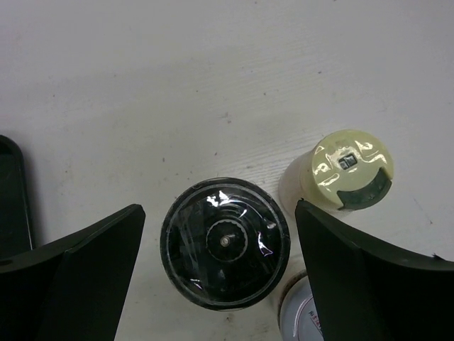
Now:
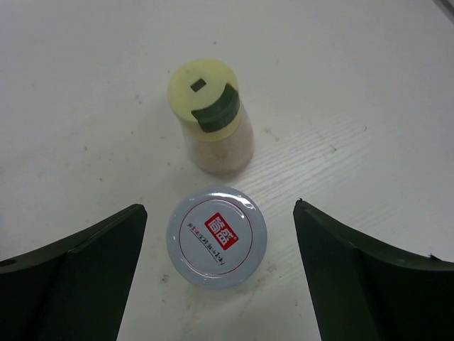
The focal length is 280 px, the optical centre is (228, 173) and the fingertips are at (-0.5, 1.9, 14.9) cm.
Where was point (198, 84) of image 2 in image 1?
[347, 160]
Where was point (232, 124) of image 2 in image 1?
[366, 208]
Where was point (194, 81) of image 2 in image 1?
[343, 155]
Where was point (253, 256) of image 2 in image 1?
out of view
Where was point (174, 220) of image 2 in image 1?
[293, 304]
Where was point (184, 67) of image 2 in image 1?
[334, 136]
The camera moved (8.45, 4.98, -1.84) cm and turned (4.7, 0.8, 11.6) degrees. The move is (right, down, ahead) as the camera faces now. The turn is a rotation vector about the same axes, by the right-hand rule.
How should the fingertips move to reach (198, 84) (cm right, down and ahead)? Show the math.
Match in image 1: (347, 160)
Lens distortion: small
Without the rotation = (347, 160) rotated by (-4.7, -0.8, -11.6) degrees = (339, 160)
Shift in x = 339 − 198 = 141 px
Pixels from centre = 339 − 228 = 111 px
Depth = (focal length × move right − pixels from centre × move ahead) ÷ shift = (280 × 8.45 − 111 × (-1.84)) ÷ 141 = (2366 − (-204.24)) ÷ 141 = 2570.24 ÷ 141 = 18.2 cm
Right of the camera = (x − centre x) × depth ÷ focal length = (198 − 228) × 18.2 ÷ 280 = -1.9 cm
Down from the camera = (y − centre y) × depth ÷ focal length = (84 − 173) × 18.2 ÷ 280 = -5.8 cm
Offset = (right, down, depth) − fingertips = (-1.9, -5.8, 18.2) − (-0.5, 1.9, 14.9) = (-1.4, -7.7, 3.3) cm
Between the fingers? no
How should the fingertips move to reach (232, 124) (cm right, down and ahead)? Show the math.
Match in image 1: (366, 208)
Lens distortion: small
Without the rotation = (366, 208) rotated by (-4.7, -0.8, -11.6) degrees = (369, 203)
Shift in x = 369 − 232 = 137 px
Pixels from centre = 369 − 228 = 141 px
Depth = (focal length × move right − pixels from centre × move ahead) ÷ shift = (280 × 8.45 − 141 × (-1.84)) ÷ 137 = (2366 − (-259.44)) ÷ 137 = 2625.44 ÷ 137 = 19.2 cm
Right of the camera = (x − centre x) × depth ÷ focal length = (232 − 228) × 19.2 ÷ 280 = 0.3 cm
Down from the camera = (y − centre y) × depth ÷ focal length = (124 − 173) × 19.2 ÷ 280 = -3.4 cm
Offset = (right, down, depth) − fingertips = (0.3, -3.4, 19.2) − (-0.5, 1.9, 14.9) = (0.8, -5.3, 4.3) cm
Between the fingers? no
